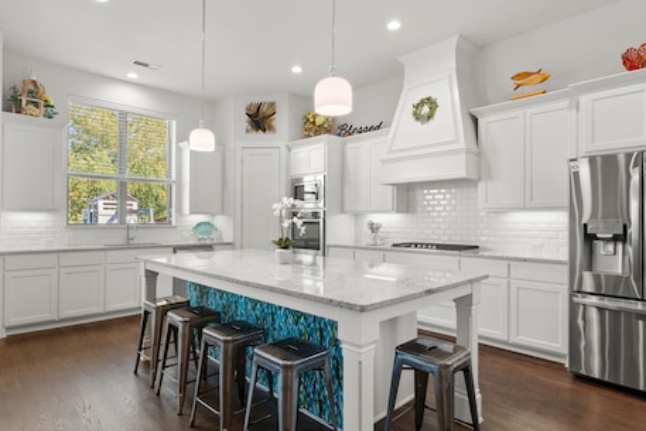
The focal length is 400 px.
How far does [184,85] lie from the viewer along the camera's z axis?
5.68 metres

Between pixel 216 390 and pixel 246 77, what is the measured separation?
4.04 metres

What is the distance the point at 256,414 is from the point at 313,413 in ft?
1.18

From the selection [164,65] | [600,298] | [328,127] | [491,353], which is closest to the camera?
[600,298]

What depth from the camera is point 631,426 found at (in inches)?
96.5

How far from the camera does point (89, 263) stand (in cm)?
466

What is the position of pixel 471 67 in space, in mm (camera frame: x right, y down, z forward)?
(1651, -1654, 4629)

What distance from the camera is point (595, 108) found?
10.6ft

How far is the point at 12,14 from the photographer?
3765 mm

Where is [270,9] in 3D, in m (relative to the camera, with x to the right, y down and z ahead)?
(-0.49, -1.88, 3.75)

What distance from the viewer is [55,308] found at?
438cm

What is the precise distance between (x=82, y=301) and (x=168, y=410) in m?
2.74

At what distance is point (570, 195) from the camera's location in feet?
10.7

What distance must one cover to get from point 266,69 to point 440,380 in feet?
14.5

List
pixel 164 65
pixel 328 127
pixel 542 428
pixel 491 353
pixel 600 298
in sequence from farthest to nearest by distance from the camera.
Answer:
pixel 328 127, pixel 164 65, pixel 491 353, pixel 600 298, pixel 542 428

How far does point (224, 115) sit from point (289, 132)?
3.60ft

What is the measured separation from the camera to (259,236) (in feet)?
19.5

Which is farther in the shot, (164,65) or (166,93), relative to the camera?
(166,93)

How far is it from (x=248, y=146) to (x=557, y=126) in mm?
3937

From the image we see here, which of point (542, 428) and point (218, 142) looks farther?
point (218, 142)

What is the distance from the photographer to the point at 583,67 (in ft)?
12.9

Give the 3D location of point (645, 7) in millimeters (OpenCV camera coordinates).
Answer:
(2744, -1768, 3598)

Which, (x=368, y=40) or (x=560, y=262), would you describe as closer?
(x=560, y=262)
